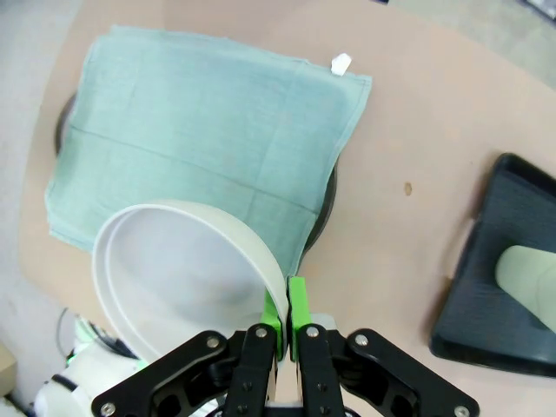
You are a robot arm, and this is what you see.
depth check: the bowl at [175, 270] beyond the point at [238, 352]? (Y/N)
Y
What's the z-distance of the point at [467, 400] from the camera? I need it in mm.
roughly 67 mm
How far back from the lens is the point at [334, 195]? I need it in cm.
roughly 34.7 cm
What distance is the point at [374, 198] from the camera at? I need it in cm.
roughly 37.7 cm
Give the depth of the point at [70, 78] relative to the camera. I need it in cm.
roughly 41.1 cm
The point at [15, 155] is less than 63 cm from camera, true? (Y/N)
N
